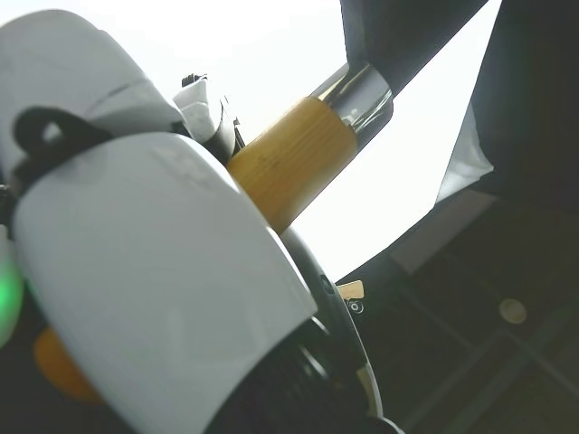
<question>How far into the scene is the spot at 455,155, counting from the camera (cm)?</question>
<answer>60.5 cm</answer>
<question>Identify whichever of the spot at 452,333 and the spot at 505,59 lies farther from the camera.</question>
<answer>the spot at 452,333</answer>
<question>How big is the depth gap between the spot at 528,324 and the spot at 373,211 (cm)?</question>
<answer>114.6 cm</answer>
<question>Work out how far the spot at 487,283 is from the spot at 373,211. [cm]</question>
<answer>169.5 cm</answer>
